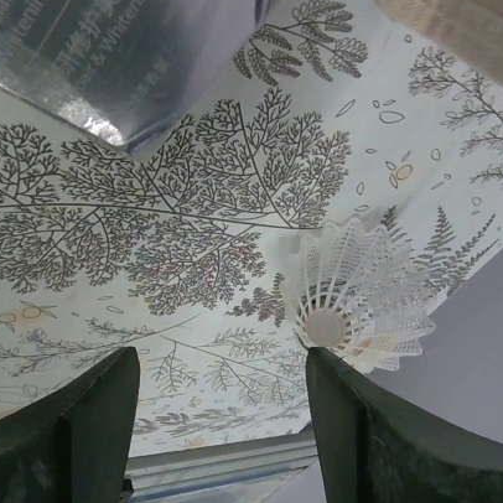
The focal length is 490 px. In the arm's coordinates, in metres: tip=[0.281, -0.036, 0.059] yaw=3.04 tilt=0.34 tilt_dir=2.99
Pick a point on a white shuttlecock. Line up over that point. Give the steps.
White shuttlecock: at (345, 275)
Going straight down, the gripper lands at: (170, 240)
Error right in the image ≈ 0.081 m
Error up in the image ≈ -0.049 m
Image right, in the arm's axes = (cos(yaw), sin(yaw)) = (cos(3.04), sin(3.04)) = (-0.995, 0.101)
Image up, in the arm's axes = (-sin(yaw), cos(yaw)) = (-0.101, -0.995)
Move = error right × image right + error up × image up = 0.081 × (-0.995, 0.101) + (-0.049) × (-0.101, -0.995) = (-0.076, 0.057) m
Goal = tip + move = (0.281, -0.036) + (-0.076, 0.057) = (0.205, 0.021) m
Distance to move = √((-0.076)² + 0.057²) = 0.095 m
Lined up to begin with (within 0.02 m)? 0.095 ≥ 0.02, so no
